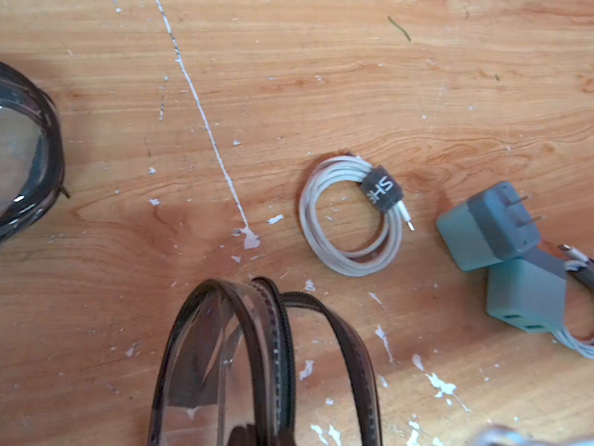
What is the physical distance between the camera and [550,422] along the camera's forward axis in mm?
237

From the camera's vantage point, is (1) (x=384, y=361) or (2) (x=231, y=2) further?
(2) (x=231, y=2)

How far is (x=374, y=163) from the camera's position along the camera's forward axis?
0.26m

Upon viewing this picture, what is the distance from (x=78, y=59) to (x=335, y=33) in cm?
18.3

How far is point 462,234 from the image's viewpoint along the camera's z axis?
0.24 m

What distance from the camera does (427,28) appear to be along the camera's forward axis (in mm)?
327

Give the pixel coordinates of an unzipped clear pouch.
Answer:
[211, 373]

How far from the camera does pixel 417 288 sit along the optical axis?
0.24 meters

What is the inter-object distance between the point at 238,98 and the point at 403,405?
0.669ft

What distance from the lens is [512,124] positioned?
32.3cm

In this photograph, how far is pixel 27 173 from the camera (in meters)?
0.18

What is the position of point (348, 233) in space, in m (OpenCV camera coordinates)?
(0.032, 0.007, 0.235)

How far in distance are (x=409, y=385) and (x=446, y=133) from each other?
0.590 ft

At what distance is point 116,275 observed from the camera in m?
0.18

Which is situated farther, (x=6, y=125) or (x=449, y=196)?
(x=449, y=196)

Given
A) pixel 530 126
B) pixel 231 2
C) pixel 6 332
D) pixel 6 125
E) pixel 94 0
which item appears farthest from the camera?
pixel 530 126

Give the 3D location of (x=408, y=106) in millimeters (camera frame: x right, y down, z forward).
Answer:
(84, -83, 290)

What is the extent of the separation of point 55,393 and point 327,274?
5.92 inches
